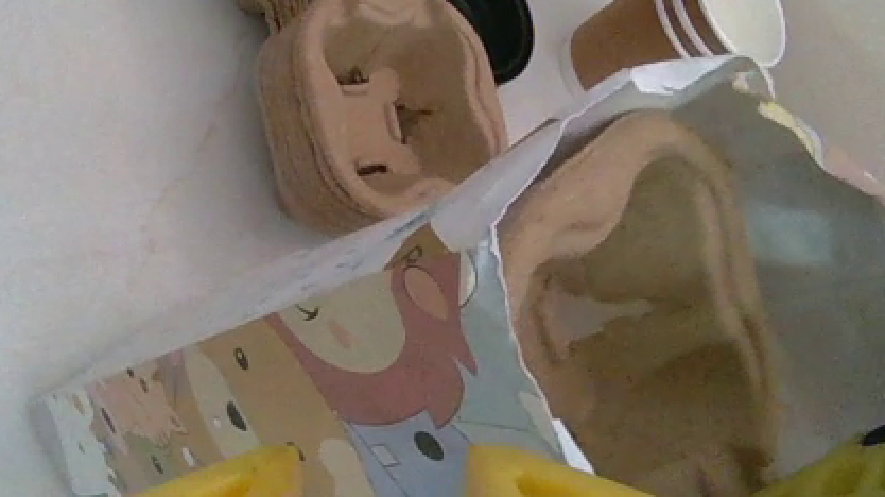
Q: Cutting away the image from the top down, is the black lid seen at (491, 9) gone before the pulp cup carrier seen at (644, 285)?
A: yes
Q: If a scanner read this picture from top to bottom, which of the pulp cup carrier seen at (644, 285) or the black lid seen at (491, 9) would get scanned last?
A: the pulp cup carrier
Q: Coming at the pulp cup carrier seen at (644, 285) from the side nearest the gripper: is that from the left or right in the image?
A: left
